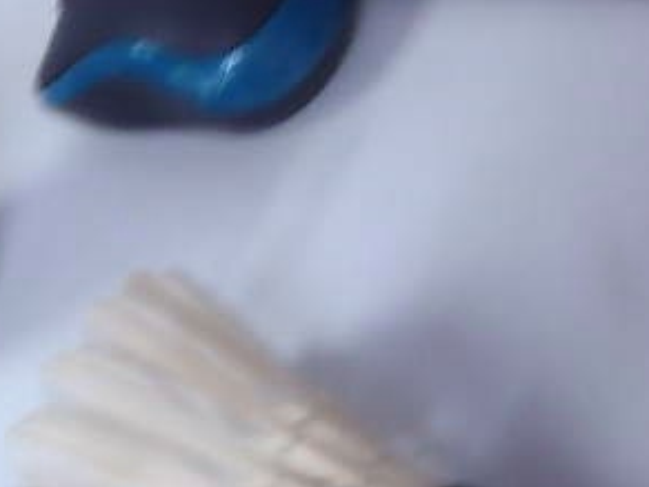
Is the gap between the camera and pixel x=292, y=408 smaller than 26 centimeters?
yes
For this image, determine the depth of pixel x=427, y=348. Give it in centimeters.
about 19.9 centimeters
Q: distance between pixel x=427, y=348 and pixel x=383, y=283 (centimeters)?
about 2.0 centimeters
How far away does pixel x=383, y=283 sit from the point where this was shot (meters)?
about 0.213 meters
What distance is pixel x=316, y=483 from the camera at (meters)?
about 0.151 meters
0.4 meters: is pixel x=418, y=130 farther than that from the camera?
no
